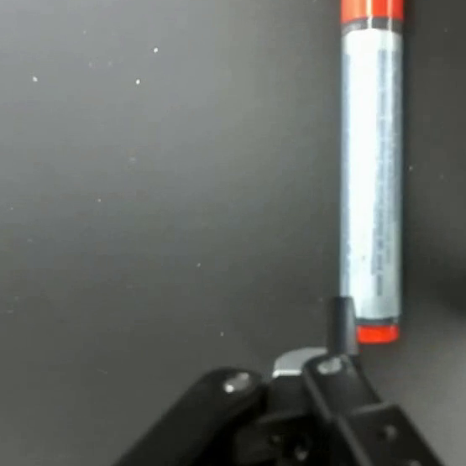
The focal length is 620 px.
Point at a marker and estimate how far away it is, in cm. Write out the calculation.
Position in the image: (361, 106)
Edges: (342, 151), (401, 152)
Apparent span = √((401 − 342)² + (152 − 151)²) = 59 px
Actual span ≈ 1.8 cm
Depth = focal length × actual span ÷ apparent span = 620 × 1.8 ÷ 59 = 18.9 cm
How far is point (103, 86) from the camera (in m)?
0.19
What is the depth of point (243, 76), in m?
0.19
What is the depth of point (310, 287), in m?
0.20
